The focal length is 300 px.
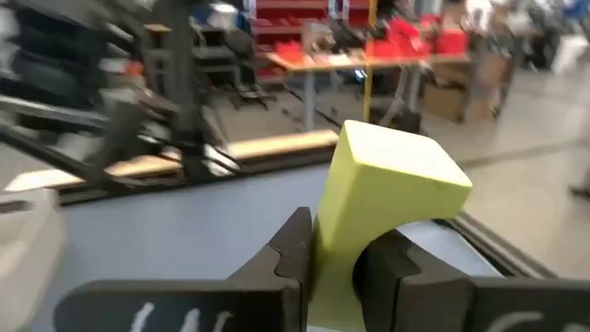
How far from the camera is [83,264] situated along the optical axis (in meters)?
0.408

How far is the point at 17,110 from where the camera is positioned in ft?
0.741

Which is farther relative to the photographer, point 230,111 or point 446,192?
point 230,111

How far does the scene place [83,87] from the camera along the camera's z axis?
0.798 feet

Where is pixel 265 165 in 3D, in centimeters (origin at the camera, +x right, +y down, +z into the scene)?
(-6.3, -0.6, 62.4)

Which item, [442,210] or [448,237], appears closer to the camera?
[442,210]

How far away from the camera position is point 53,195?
16.43 inches

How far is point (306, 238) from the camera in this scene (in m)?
0.077

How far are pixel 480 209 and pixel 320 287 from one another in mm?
2049

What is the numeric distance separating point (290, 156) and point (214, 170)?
0.168 metres

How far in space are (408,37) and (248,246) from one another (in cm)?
243.0

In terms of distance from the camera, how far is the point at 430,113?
327.6 centimetres

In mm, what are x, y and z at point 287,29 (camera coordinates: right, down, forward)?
(-104, -1643, 3527)

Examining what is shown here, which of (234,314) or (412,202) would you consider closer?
(234,314)

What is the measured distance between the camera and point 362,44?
8.188 ft

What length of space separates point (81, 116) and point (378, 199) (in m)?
0.273

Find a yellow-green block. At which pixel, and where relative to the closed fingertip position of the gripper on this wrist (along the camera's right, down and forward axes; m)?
(392,180), offset (0.012, -0.016, -0.041)

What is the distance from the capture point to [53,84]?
0.759 ft
